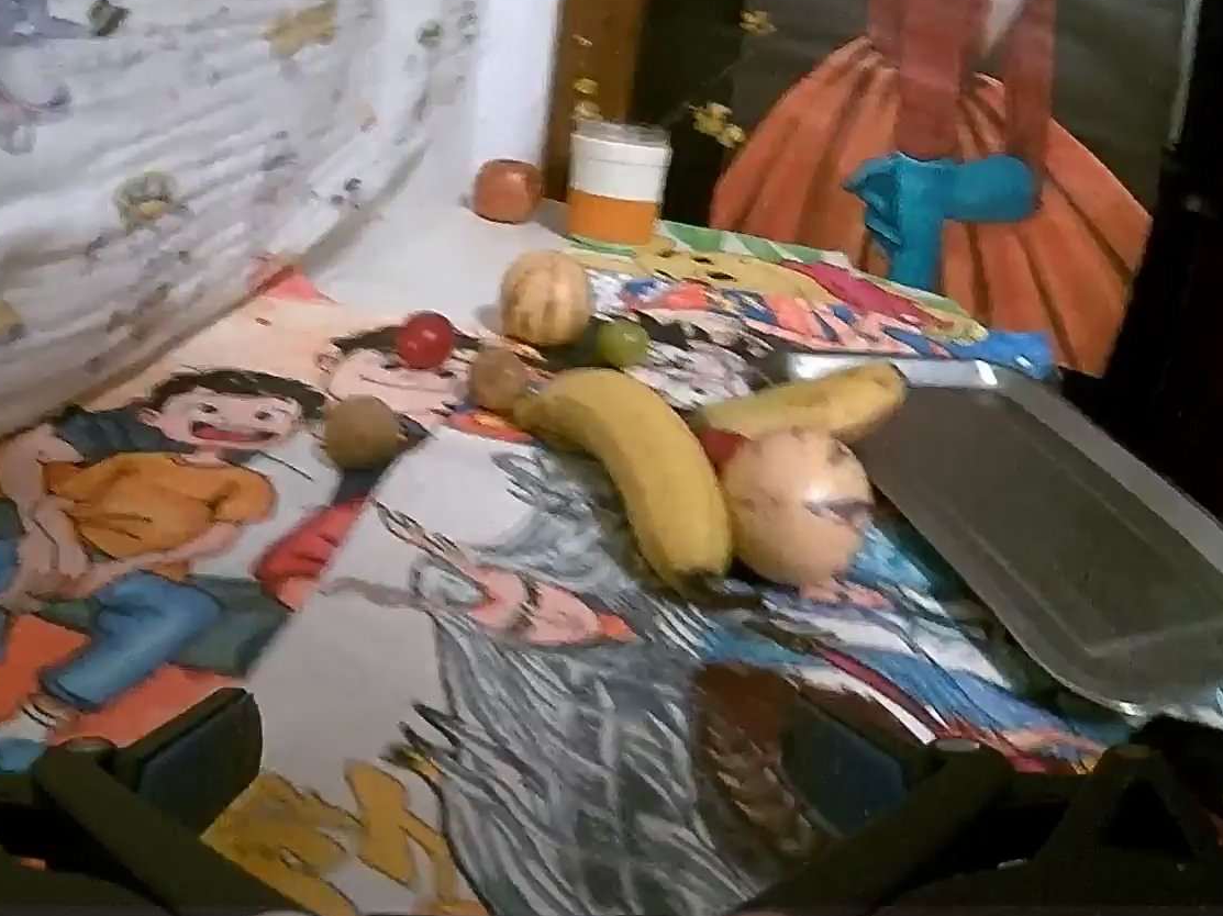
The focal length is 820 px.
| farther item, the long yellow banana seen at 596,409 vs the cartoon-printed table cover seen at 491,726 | the long yellow banana |
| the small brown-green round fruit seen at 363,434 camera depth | 29.6 centimeters |
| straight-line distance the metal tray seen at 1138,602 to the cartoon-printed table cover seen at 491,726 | 28.1 centimeters |
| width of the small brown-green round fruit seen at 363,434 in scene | 3.0 centimeters |
